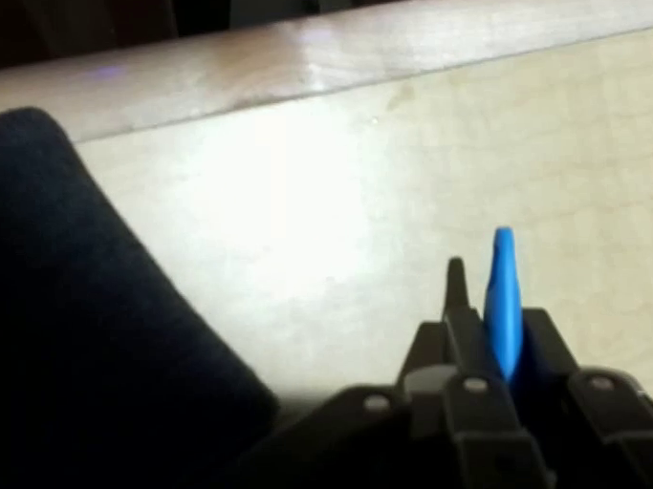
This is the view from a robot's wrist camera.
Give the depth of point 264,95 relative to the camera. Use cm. 18.4 cm
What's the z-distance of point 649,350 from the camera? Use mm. 194 mm
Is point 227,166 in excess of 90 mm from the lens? Yes
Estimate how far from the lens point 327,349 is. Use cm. 17.8 cm
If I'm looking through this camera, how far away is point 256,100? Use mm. 183 mm
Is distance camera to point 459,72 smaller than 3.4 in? No
